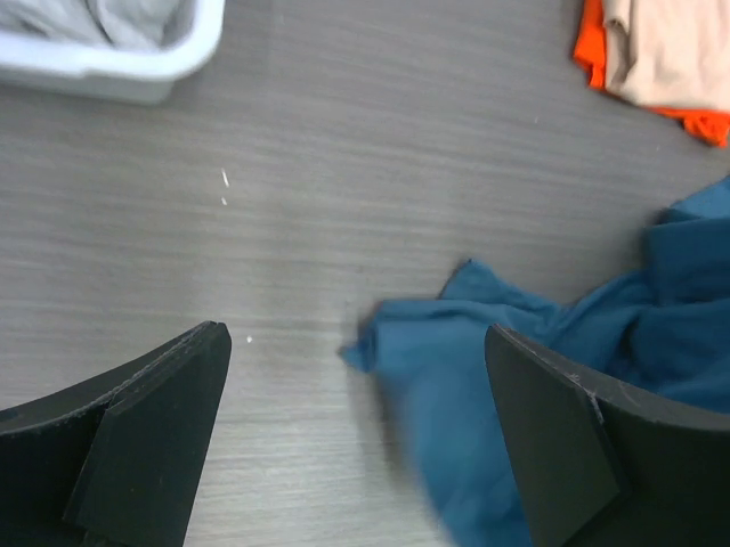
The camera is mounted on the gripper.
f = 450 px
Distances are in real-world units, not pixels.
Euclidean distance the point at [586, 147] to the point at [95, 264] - 44.0 centimeters.
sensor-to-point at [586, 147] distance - 44.0 centimeters.
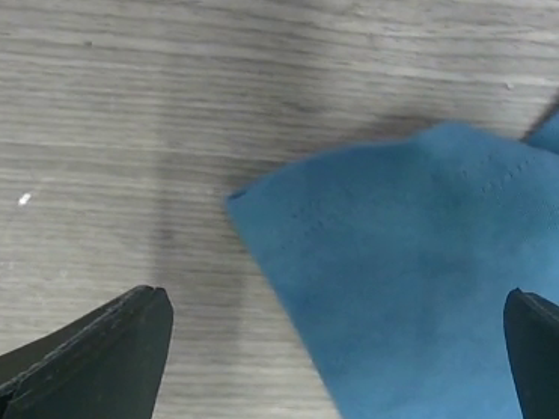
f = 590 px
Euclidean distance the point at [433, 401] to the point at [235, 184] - 8.9 centimeters.
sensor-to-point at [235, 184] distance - 16.2 centimeters.
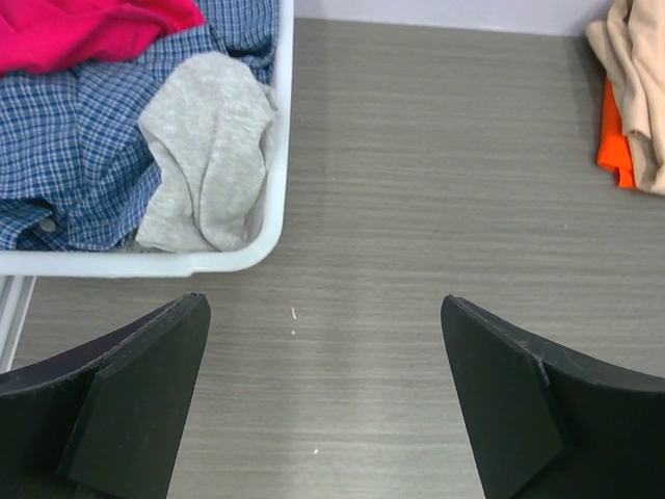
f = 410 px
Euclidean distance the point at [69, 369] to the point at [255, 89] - 25.1 centimeters.
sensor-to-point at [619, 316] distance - 39.1 centimeters.
